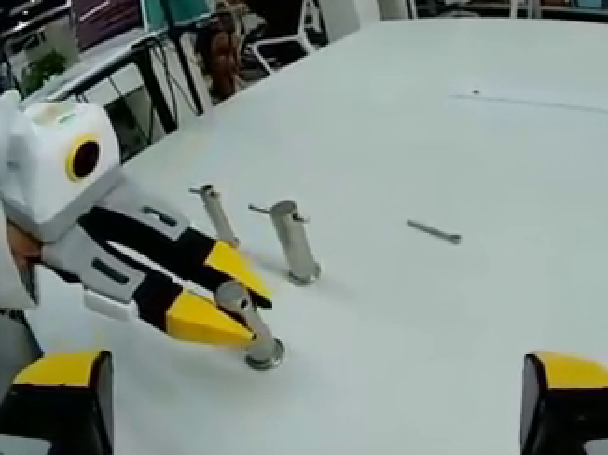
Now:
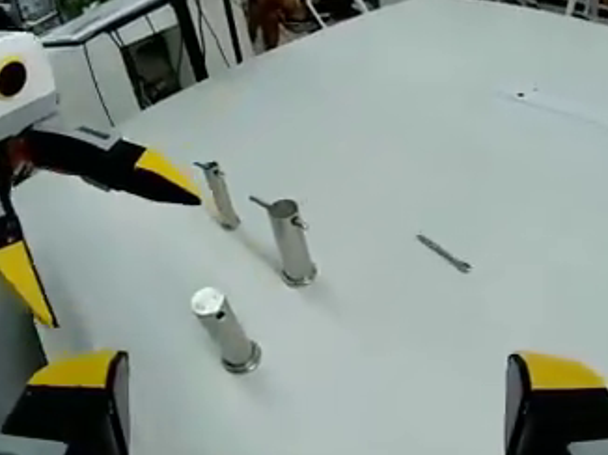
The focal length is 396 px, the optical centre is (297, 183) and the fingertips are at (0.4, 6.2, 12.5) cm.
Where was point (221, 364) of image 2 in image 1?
[245, 362]
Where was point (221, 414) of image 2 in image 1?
[249, 411]
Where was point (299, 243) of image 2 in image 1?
[301, 240]
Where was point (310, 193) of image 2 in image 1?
[301, 204]
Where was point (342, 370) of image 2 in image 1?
[362, 347]
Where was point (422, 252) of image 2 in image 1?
[415, 235]
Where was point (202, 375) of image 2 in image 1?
[228, 375]
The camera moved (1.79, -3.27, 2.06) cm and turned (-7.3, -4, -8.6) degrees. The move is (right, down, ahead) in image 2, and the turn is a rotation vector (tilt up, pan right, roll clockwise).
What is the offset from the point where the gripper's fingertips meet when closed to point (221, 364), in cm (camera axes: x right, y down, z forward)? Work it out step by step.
Match in image 1: (245, 362)
Lens distortion: noticeable, but triangulation still works here
Without the rotation = (245, 362) rotated by (7.3, 4, 8.6) degrees = (254, 296)
Shift in y = 296 − 364 = -68 px
Pixels from centre = 296 − 183 = 113 px
Depth = (focal length × move down − pixels from centre × move ahead) ÷ shift = (396 × (-3.27) − 113 × 2.06) ÷ (-68) = (-1294.92 − 232.78) ÷ (-68) = -1527.7 ÷ (-68) = 22.5 cm
Right of the camera ≈ -4.7 cm
Down from the camera ≈ 11.2 cm
From the fingertips = (right, down, depth) − fingertips = (-4.7, 11.2, 22.5) − (0.4, 6.2, 12.5) = (-5.1, 5.0, 10.0) cm
Between the fingers? no
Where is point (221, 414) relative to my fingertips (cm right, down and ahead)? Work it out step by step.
Match in image 1: (249, 411)
Lens distortion: too large to triangulate
Depth by eye ≈ 20.1 cm
Right of the camera ≈ -4.5 cm
Down from the camera ≈ 13.6 cm
From the fingertips = (right, down, depth) − fingertips = (-4.5, 13.6, 20.1) − (0.4, 6.2, 12.5) = (-4.9, 7.4, 7.6) cm
Between the fingers? no
